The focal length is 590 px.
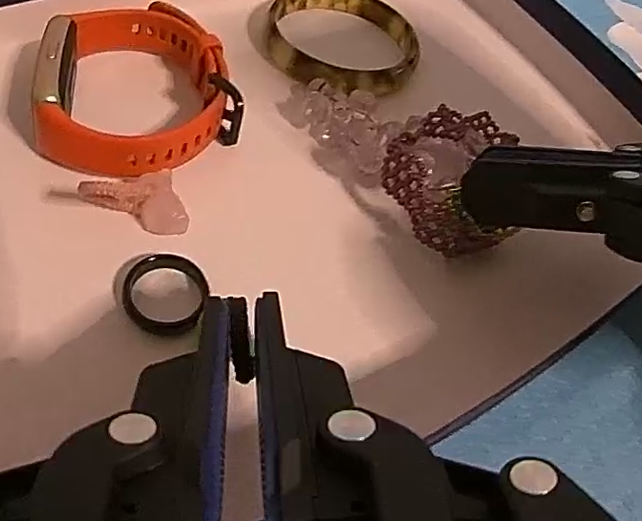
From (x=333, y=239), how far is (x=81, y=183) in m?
0.07

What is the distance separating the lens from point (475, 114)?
196 millimetres

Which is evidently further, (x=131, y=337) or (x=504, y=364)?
(x=504, y=364)

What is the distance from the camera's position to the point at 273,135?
0.611 ft

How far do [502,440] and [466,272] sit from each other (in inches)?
2.06

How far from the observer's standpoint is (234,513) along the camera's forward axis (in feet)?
0.40

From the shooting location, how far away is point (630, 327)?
178 millimetres

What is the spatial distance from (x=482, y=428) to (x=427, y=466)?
79 millimetres

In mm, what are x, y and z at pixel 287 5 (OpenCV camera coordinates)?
(-12, -102, 220)

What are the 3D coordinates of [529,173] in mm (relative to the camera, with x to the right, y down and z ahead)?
(58, -22, 153)

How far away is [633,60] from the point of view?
0.27 meters

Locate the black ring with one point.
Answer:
[160,295]

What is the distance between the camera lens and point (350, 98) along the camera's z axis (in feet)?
0.65

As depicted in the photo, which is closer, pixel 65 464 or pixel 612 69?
pixel 65 464

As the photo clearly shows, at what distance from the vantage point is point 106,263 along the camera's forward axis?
148mm

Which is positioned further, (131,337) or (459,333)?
(459,333)

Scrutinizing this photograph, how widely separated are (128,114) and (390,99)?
0.09 meters

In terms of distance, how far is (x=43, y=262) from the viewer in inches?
5.61
